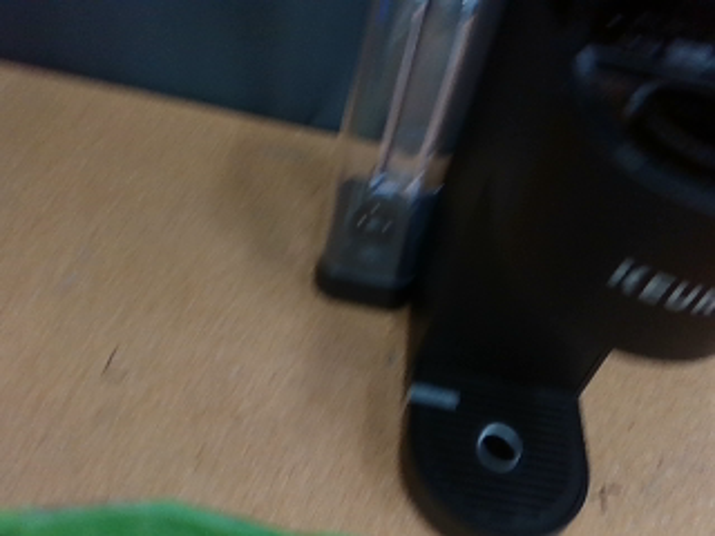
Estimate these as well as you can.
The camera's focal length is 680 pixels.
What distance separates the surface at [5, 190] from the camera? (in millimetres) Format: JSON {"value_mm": 540}
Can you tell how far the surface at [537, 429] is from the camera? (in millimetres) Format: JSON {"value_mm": 449}
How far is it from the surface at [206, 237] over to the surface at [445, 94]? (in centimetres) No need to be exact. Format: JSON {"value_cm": 27}
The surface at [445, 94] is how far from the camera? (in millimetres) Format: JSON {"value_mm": 351}
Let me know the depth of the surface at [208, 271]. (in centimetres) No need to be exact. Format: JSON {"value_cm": 52}
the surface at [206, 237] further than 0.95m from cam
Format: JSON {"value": false}
